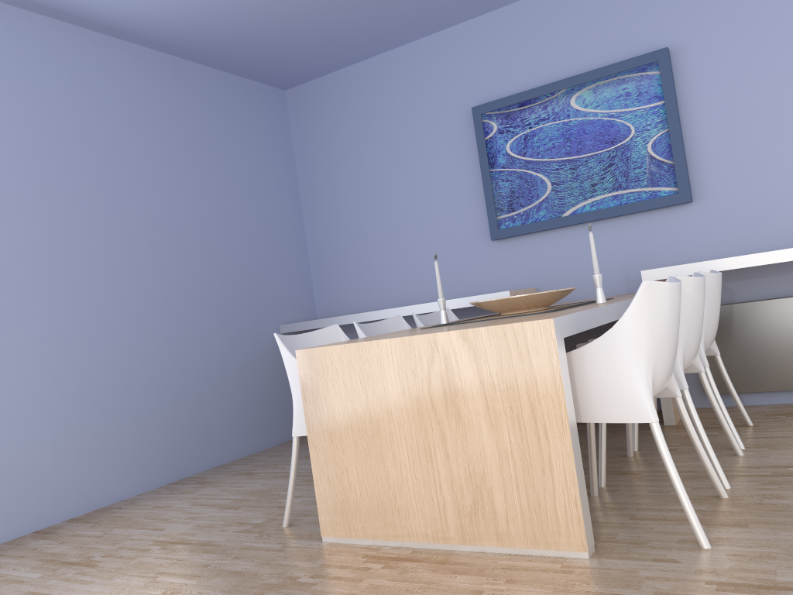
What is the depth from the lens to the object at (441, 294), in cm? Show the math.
Edges: (436, 254), (445, 324)
Actual size across the line of sight ≈ 33.9 cm
Size in the image = √((445 − 436)² + (324 − 254)²) = 71 px
Focal length ≈ 690 px
Depth = focal length × actual size ÷ size in the image = 690 × 33.9 ÷ 71 = 329.5 cm
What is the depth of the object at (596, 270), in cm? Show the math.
Edges: (590, 224), (600, 304)
Actual size across the line of sight ≈ 34.5 cm
Size in the image = √((600 − 590)² + (304 − 224)²) = 81 px
Depth = focal length × actual size ÷ size in the image = 690 × 34.5 ÷ 81 = 293.9 cm
